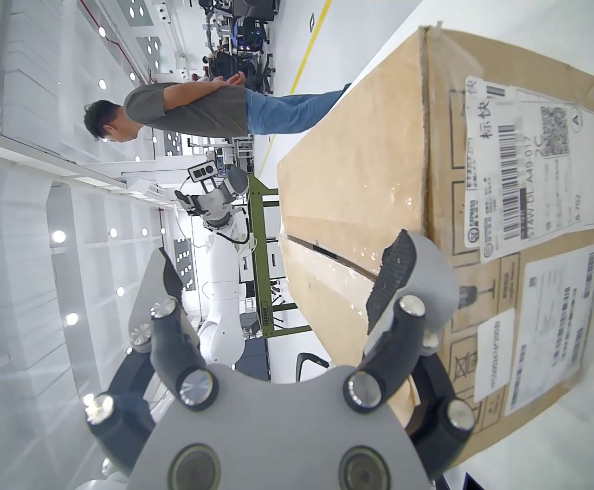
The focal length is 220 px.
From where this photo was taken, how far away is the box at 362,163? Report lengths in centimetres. 12.9
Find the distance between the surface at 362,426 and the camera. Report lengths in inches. 1.9
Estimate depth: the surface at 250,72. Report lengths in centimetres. 315.6
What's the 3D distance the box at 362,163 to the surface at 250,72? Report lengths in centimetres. 389.3
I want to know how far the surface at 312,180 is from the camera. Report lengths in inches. 8.5
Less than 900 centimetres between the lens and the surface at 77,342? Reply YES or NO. YES
